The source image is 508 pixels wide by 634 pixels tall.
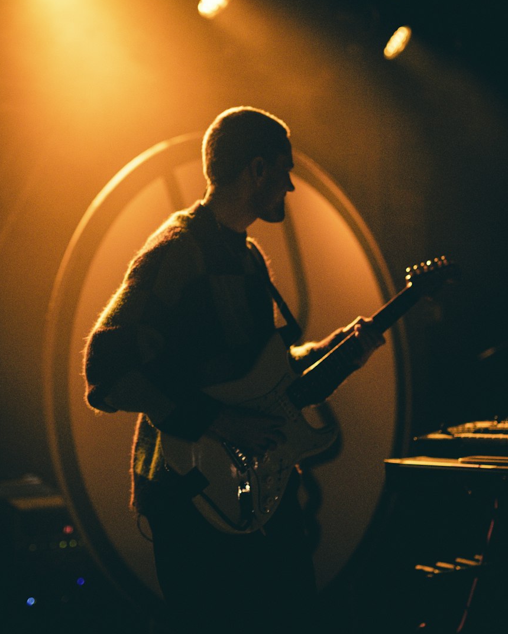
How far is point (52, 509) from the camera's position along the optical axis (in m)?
2.99

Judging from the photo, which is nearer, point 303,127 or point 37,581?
point 37,581

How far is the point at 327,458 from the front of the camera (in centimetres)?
326

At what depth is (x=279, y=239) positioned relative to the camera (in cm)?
321

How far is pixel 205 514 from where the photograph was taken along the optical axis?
5.93 ft

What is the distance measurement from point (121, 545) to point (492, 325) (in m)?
2.38

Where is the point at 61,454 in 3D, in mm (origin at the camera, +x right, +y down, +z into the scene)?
(-747, 534, 2651)

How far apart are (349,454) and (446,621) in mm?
905

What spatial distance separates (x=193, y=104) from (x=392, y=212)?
51.4 inches

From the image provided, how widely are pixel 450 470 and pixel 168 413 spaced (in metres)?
0.89

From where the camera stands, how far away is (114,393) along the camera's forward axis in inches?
69.5

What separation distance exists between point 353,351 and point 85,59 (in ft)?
6.98

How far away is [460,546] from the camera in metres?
3.41

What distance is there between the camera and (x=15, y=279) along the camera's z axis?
128 inches

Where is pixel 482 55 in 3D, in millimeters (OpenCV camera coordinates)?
(1345, -1539, 3906)

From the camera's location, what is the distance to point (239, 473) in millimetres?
1862

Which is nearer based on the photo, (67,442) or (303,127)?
(67,442)

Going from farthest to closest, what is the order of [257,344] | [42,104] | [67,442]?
[42,104], [67,442], [257,344]

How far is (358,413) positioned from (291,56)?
2.01 m

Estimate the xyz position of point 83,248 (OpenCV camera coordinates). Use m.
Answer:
(-0.70, -0.28, 2.76)

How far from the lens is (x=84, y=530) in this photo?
266cm

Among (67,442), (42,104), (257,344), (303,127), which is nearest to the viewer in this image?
(257,344)
